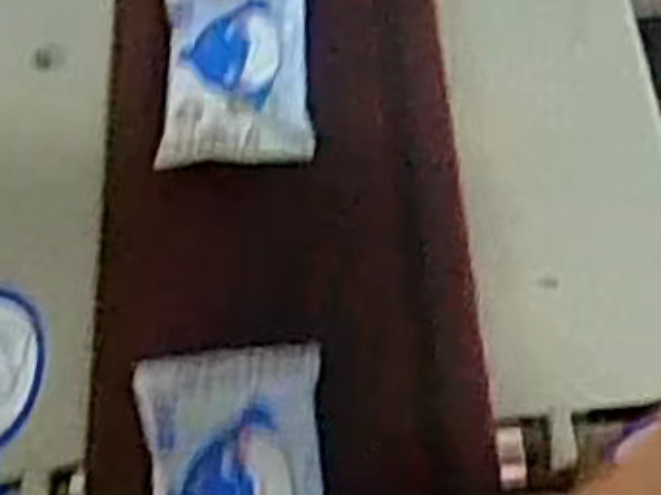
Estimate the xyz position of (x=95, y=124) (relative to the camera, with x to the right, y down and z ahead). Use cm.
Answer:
(-14.3, -7.6, 80.3)

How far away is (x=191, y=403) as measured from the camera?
0.635m

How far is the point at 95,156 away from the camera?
2.602 ft

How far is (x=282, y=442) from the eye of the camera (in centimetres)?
62.3

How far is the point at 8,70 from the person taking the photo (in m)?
0.800

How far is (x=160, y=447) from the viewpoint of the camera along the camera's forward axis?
62.7cm

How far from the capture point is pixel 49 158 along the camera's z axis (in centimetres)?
79.4

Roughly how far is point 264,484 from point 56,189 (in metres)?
0.256

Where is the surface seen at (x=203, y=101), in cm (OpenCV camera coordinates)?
(-7.2, -8.4, 74.6)

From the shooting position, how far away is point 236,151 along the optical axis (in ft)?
2.411

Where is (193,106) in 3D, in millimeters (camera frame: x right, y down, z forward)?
(-77, -80, 741)

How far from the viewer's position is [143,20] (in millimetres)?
844

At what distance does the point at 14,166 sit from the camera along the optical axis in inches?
30.95
